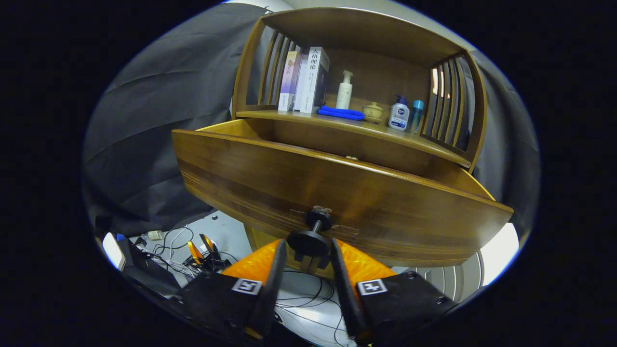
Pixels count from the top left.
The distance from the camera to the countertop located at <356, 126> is 249 mm.
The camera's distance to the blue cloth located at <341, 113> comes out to 402 mm.
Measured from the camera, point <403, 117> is 409 mm away.
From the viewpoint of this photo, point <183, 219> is 744 mm away.
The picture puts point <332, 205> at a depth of 138 mm.
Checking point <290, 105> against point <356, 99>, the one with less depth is point <290, 105>.
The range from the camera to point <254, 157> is 140 mm.
